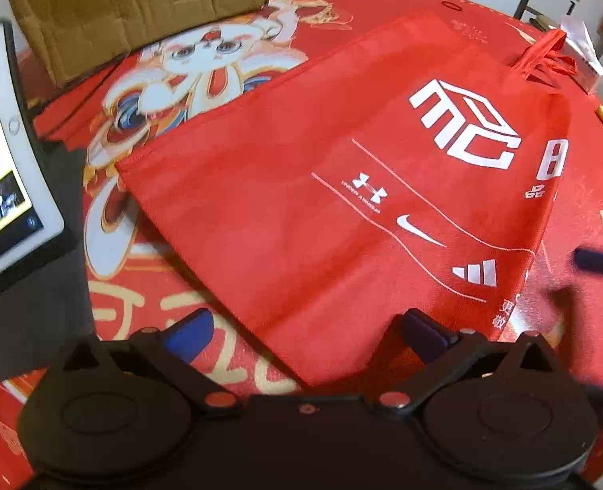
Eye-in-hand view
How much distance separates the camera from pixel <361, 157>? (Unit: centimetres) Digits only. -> 19
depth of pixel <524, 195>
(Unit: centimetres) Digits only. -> 18
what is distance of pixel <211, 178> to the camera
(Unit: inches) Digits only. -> 7
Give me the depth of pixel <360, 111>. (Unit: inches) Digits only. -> 8
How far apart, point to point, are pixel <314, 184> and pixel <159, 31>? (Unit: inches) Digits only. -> 11
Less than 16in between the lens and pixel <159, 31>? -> yes
